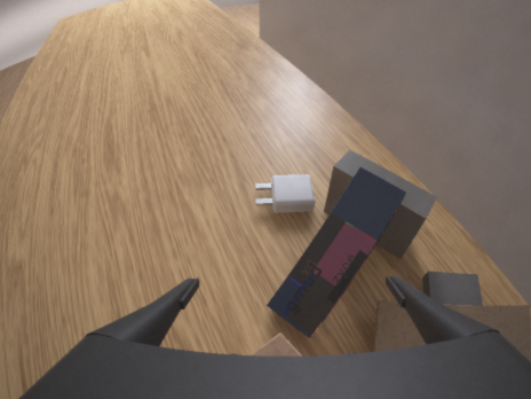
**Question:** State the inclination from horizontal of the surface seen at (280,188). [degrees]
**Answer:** 1 deg

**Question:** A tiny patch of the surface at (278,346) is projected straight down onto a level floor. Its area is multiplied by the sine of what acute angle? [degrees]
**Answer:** 90 deg

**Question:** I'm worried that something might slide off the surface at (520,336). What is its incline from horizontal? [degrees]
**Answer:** 10 deg

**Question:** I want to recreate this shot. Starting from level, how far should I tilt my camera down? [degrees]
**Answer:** 50 deg

